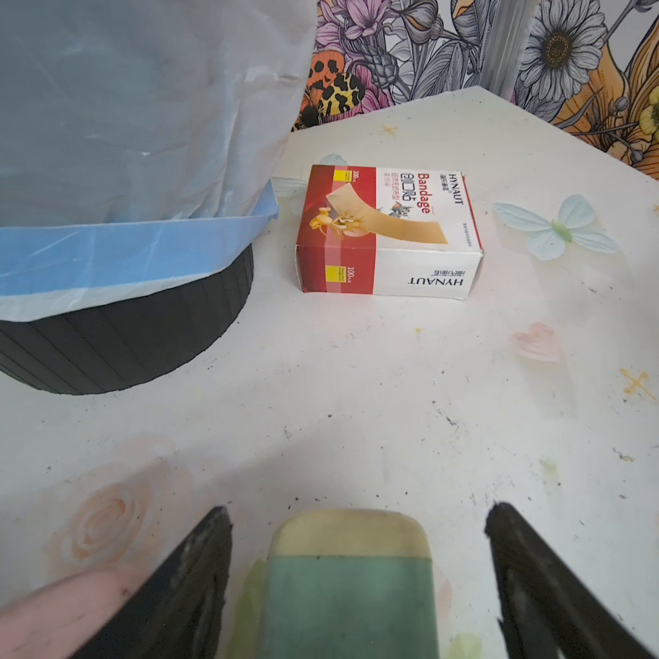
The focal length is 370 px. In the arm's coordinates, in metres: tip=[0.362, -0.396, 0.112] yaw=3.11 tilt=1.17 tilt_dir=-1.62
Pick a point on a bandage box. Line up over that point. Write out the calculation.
Bandage box: pixel (389, 236)
Where the gripper would land: (362, 550)
Gap right in the image ≈ 0.021 m
Gap up in the image ≈ 0.192 m
Image right, in the arm's axes = (cos(yaw), sin(yaw)) = (cos(3.11), sin(3.11)) = (-1.000, 0.032)
Image up, in the arm's axes = (-sin(yaw), cos(yaw)) = (-0.032, -1.000)
Move = gap right · image right + gap up · image up = 0.021 · (-1.000, 0.032) + 0.192 · (-0.032, -1.000) = (-0.027, -0.191) m
New position = tip + move = (0.362, -0.396) + (-0.027, -0.191) = (0.335, -0.587) m
Length of the move = √((-0.027)² + (-0.191)²) = 0.193 m
Lined up already (within 0.02 m)? 0.193 ≥ 0.02, so no
